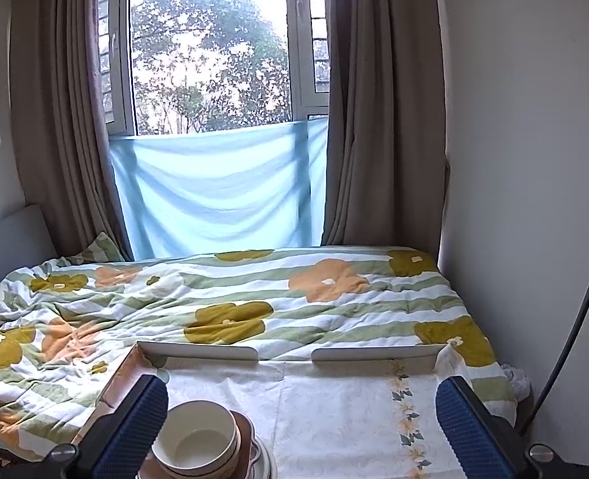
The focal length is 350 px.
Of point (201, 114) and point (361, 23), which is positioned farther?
point (201, 114)

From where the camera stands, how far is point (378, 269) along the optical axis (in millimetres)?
1342

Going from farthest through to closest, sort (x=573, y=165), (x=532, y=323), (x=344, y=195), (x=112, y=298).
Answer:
(x=344, y=195) > (x=112, y=298) > (x=532, y=323) > (x=573, y=165)

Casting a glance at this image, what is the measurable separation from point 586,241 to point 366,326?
0.685 meters

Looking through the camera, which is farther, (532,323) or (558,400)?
(532,323)

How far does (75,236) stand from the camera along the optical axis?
166.1cm

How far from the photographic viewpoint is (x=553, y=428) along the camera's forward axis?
0.628 metres

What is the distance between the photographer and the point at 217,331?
1.034 meters

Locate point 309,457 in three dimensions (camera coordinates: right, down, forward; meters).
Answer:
(0.021, 0.308, 0.423)

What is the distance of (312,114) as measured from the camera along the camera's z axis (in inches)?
64.72

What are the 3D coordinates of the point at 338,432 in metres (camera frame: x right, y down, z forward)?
(0.066, 0.290, 0.465)

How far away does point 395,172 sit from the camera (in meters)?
1.550

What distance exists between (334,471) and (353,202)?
127.3 cm

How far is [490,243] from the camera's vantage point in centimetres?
108.6

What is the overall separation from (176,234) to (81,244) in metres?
0.567

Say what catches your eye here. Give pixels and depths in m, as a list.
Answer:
- table (355, 434): 0.458 m

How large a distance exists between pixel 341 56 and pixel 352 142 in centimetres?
40.4

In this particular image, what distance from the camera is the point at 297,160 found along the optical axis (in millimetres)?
1706
